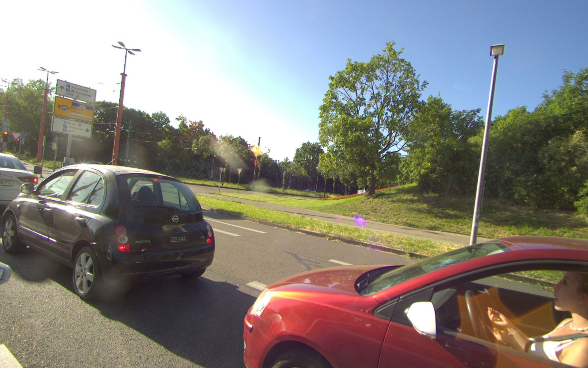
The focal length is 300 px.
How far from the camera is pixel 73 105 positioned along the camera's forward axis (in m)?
20.0

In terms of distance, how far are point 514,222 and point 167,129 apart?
78606mm

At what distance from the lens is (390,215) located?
758 inches

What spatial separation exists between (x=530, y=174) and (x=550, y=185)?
115 cm

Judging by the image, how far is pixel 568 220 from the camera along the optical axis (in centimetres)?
1504

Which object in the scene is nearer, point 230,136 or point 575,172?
point 575,172

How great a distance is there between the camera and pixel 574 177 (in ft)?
51.5

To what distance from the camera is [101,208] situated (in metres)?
4.19

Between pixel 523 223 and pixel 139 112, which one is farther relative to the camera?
pixel 139 112

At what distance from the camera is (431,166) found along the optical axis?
862 inches

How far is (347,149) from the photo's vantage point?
73.1 ft

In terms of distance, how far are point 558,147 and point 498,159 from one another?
10.0 ft

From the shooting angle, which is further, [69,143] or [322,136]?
[69,143]

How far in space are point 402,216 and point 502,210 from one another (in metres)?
5.29

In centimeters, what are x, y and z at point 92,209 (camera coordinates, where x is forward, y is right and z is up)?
(362, -243, -20)

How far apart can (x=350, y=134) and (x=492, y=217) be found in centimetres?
925

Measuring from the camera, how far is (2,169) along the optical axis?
7265 millimetres

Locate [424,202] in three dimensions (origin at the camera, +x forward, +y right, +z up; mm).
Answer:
(20101, 8587, -651)

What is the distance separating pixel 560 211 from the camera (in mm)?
16040

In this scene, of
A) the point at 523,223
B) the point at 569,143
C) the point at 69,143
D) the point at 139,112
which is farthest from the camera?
the point at 139,112

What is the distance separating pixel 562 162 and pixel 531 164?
1632 mm

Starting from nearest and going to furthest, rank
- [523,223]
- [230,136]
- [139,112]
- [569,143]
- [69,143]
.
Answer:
[523,223] < [569,143] < [230,136] < [69,143] < [139,112]

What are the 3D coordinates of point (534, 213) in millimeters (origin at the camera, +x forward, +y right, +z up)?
(16185, 12790, -1092)
